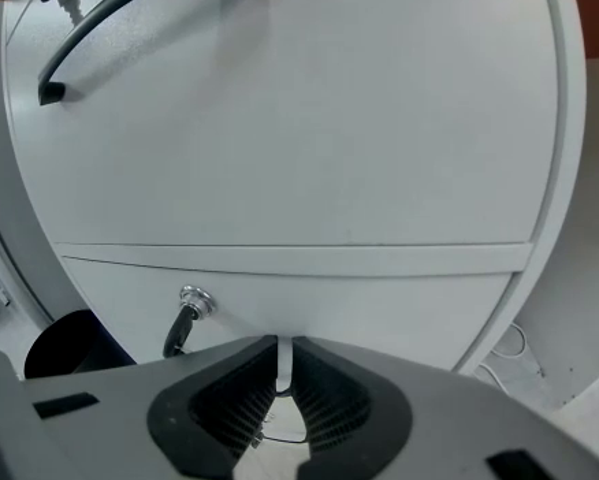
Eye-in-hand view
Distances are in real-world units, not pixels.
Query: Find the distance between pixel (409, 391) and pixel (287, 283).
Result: 6.5 cm
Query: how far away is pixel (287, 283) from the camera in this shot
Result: 9.4 cm
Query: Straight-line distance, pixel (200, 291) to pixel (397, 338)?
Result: 10.9 cm
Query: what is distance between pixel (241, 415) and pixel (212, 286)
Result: 6.4 cm
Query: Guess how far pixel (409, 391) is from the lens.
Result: 5.7 cm
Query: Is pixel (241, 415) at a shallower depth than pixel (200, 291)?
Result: Yes
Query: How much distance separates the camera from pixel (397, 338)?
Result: 10.1 cm
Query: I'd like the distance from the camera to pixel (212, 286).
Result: 9.9 cm
